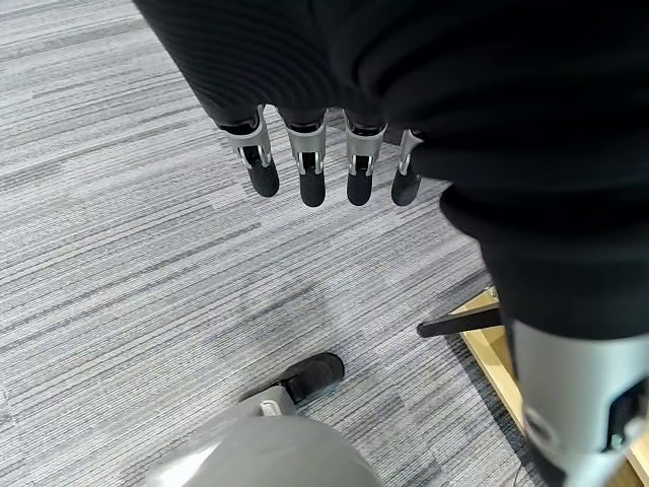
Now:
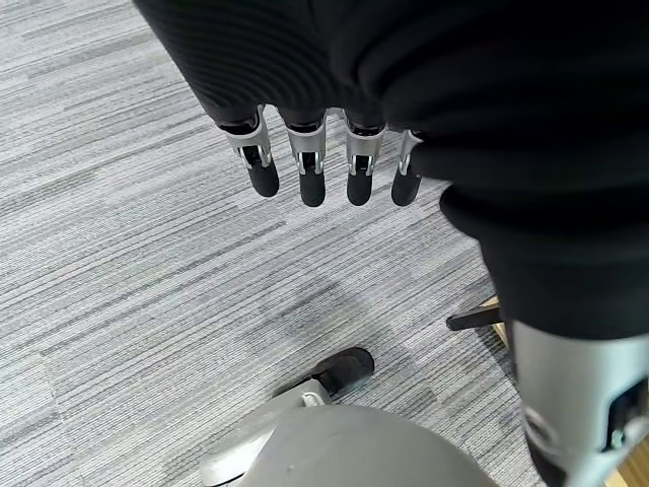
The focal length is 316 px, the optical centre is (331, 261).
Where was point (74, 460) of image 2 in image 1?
[25, 465]
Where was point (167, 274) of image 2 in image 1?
[134, 273]
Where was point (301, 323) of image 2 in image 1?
[272, 326]
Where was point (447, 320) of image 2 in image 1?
[418, 326]
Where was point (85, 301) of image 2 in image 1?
[44, 299]
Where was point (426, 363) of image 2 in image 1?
[395, 369]
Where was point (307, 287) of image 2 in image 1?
[281, 291]
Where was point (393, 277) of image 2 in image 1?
[367, 283]
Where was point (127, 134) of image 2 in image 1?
[98, 126]
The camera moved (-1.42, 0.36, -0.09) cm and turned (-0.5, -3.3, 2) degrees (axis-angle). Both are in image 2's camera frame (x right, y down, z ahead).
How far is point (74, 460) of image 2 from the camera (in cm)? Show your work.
Same point in image 1: (25, 465)
Lens distortion: small
Corrected for the turn = (25, 465) rotated by (0.5, 3.3, -2) degrees = (67, 461)
Shift in x = 67 − 74 = -7 px, too small to triangulate
Depth ≈ 47.9 cm
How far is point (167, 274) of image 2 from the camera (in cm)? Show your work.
Same point in image 1: (134, 273)
Lens distortion: small
Corrected for the turn = (134, 273) rotated by (0.5, 3.3, -2) degrees = (159, 276)
Shift in x = 159 − 167 = -8 px, too small to triangulate
Depth ≈ 57.8 cm
